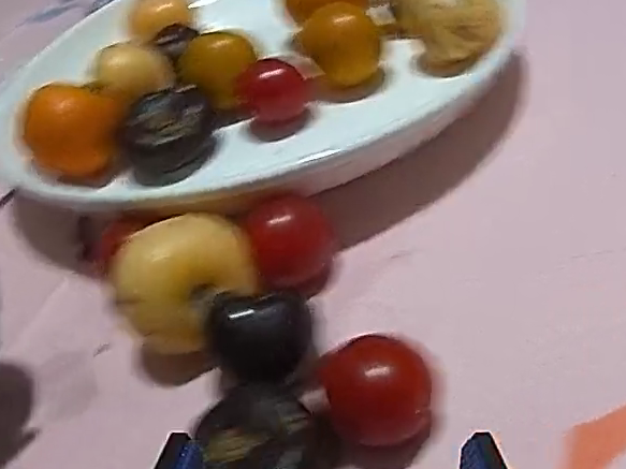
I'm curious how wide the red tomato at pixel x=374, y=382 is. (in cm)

2.6 cm

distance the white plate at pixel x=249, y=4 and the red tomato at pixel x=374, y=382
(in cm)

29.6 cm

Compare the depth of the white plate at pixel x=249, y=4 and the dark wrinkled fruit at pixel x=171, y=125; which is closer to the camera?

The dark wrinkled fruit

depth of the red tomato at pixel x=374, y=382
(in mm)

157 mm

